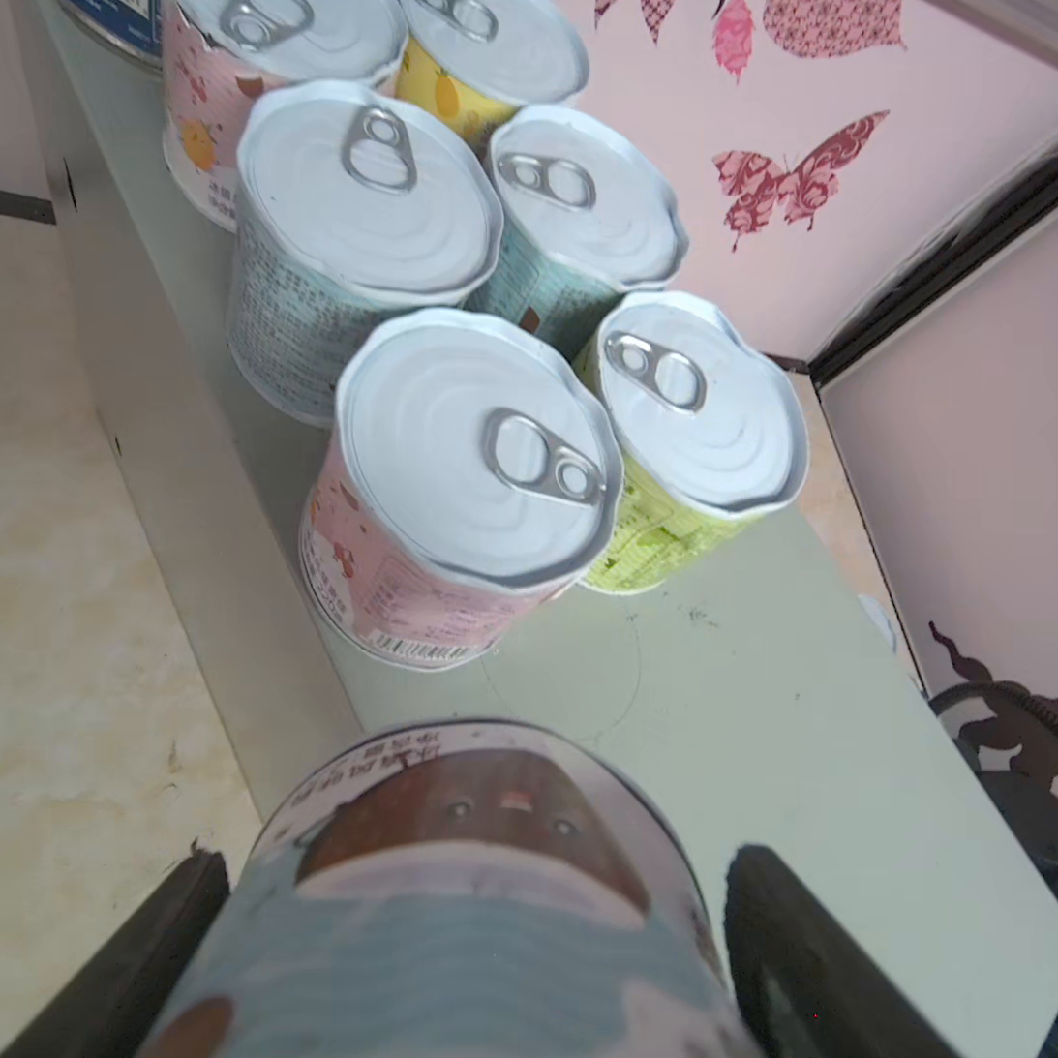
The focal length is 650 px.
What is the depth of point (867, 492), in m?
0.926
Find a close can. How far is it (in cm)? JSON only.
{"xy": [704, 409], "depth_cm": 19.3}
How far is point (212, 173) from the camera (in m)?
0.217
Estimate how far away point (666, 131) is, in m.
0.660
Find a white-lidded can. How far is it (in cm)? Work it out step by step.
Position in the image: (369, 211)
Edge pixels: (242, 142), (403, 313)
Apparent size = √((403 − 242)² + (313 − 142)²) = 235 px
Actual size ≈ 6.1 cm
Distance = focal length × actual size ÷ apparent size = 650 × 6.1 ÷ 235 = 16.9 cm
